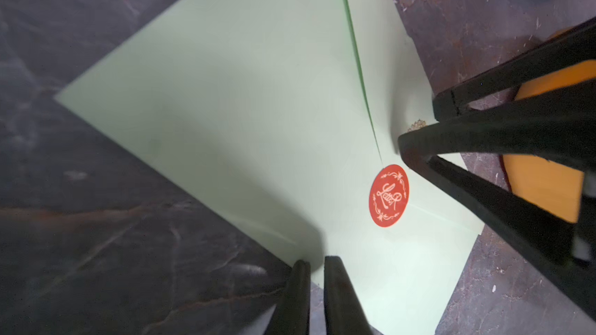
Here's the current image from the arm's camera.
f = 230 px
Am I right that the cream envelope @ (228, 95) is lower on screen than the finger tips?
no
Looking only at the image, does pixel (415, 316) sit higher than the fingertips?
no
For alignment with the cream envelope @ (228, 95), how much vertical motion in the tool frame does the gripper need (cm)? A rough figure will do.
7 centimetres up
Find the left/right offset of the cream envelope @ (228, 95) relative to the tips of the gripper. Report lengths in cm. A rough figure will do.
3 centimetres left
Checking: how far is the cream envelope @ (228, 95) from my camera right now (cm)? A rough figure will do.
7 centimetres
